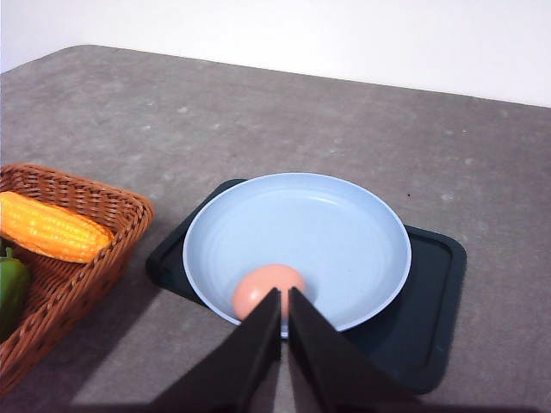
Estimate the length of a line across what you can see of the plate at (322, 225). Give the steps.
Actual size ≈ 19.4 cm
Edges: (185, 242), (410, 257)
Size in the image = √((410 − 185)² + (257 − 242)²) = 225 px
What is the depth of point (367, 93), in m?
0.646
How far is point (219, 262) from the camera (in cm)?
35.2
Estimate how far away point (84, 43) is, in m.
0.886
